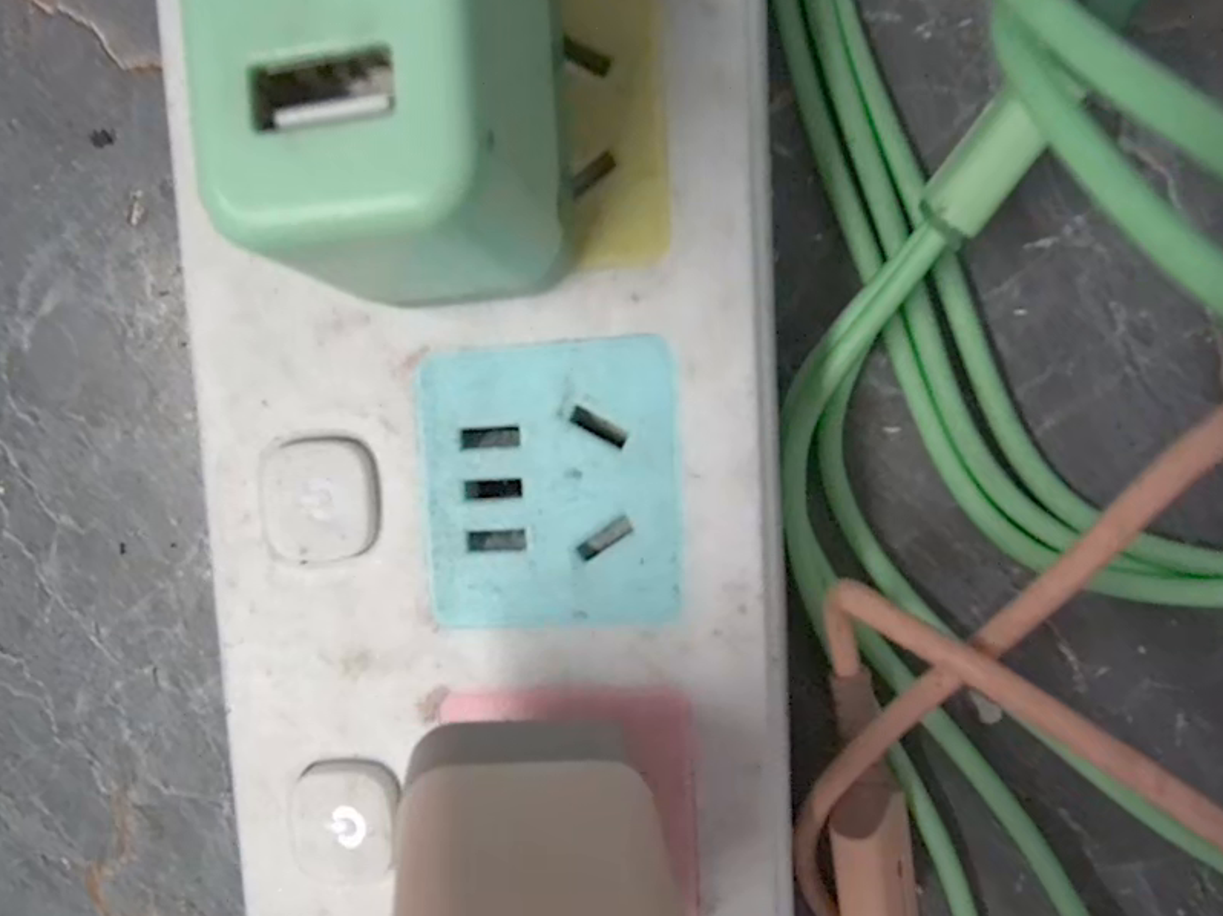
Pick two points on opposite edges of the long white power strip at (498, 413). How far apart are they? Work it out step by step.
Real size ≈ 7.6 cm
Edge pixels: (201, 427), (774, 401)
Size in pixels = √((774 − 201)² + (427 − 401)²) = 574 px
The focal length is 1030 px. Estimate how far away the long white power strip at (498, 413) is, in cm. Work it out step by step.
Distance = focal length × real size ÷ size in pixels = 1030 × 7.6 ÷ 574 = 13.6 cm
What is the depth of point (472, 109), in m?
0.084
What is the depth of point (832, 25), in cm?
14.2
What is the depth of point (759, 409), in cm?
12.7
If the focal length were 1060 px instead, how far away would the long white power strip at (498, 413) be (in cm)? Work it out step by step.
Distance = focal length × real size ÷ size in pixels = 1060 × 7.6 ÷ 574 = 14.0 cm
